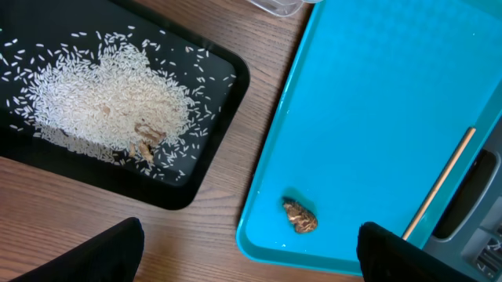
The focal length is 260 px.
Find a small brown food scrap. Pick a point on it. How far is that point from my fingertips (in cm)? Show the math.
Where the fingertips would meet: pixel (249, 231), depth ≈ 9.5 cm
Small brown food scrap: pixel (302, 218), depth ≈ 33.1 cm
Forward = object depth - fingertip depth = 33.1 - 9.5 = 23.6 cm
Right of the fingertips ≈ 6.7 cm
Down from the fingertips ≈ 6.7 cm
Distance = sqrt(forward^2 + right^2 + down^2) = sqrt(23.6^2 + 6.7^2 + 6.7^2) = 25.4 cm
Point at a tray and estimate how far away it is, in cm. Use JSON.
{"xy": [387, 94], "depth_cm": 32.3}
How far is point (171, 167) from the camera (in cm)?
30.9
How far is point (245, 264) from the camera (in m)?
0.378
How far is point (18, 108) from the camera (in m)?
0.263
